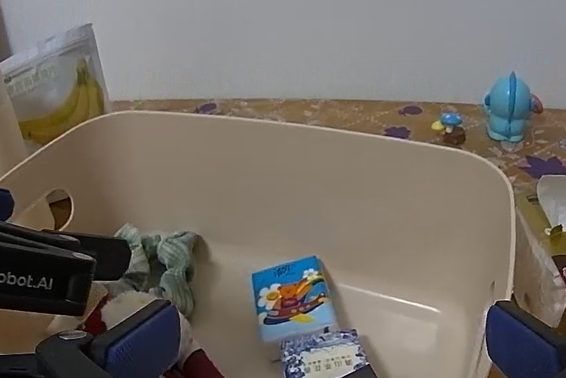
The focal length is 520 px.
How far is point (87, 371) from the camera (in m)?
0.076
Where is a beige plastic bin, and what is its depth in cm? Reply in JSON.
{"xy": [317, 177], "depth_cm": 31.9}
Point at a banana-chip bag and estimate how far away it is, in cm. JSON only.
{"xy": [63, 93], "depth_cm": 44.0}
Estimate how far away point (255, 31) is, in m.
0.585
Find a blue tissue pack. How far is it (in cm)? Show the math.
Pixel: (293, 300)
Endpoints: (254, 311), (331, 291)
Apparent size = sqrt((331 - 254)^2 + (311 - 291)^2) = 80 px
True size: about 4.9 cm
Depth = focal length * true size / apparent size = 520 * 4.9 / 80 = 31.9 cm
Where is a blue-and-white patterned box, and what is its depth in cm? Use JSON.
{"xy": [324, 362], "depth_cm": 26.8}
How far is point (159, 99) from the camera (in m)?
0.653
